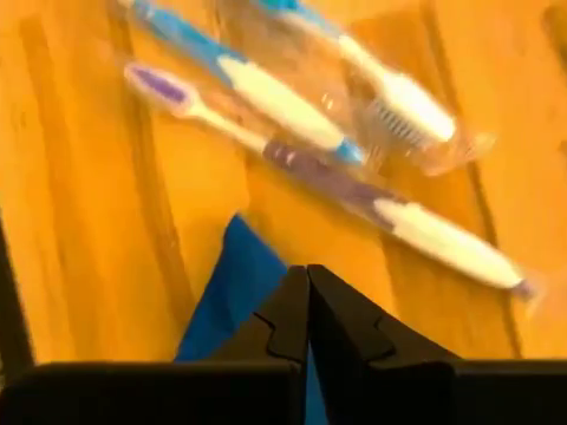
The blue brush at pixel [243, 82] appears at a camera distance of 15.3 centimetres.
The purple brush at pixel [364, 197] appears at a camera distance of 15.0 centimetres.
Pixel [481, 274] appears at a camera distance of 14.2 centimetres.
